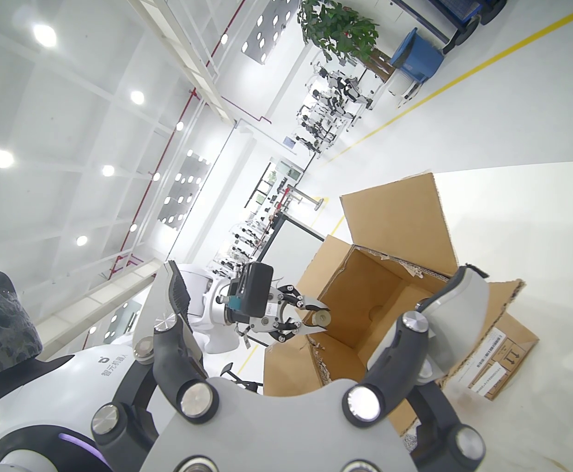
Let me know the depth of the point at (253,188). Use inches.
~196 inches.
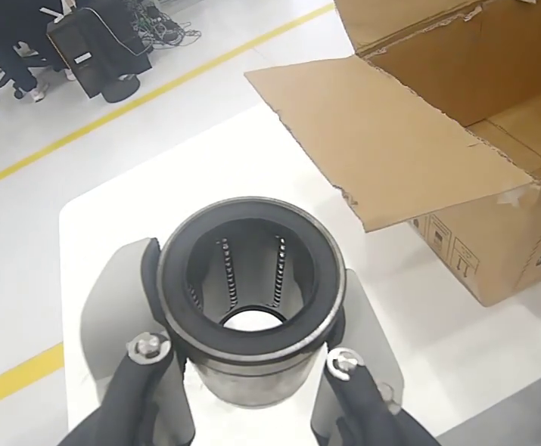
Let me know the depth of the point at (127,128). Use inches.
~83 inches.
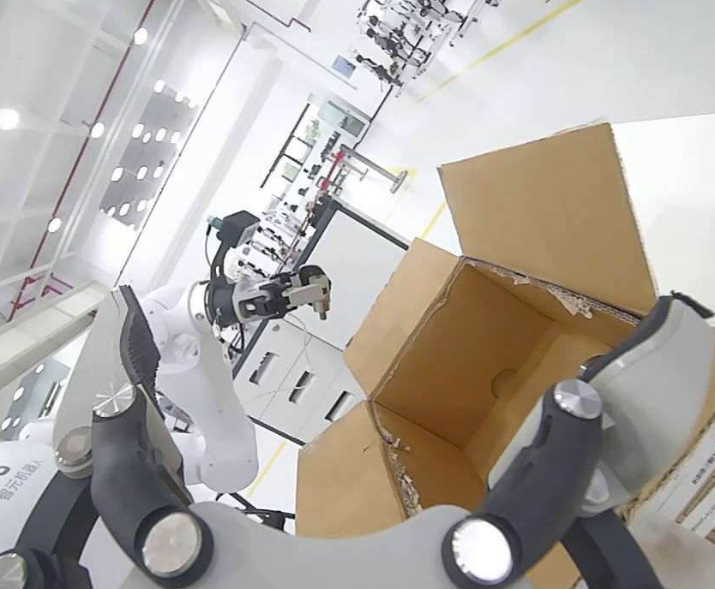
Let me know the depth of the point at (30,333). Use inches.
~172 inches.
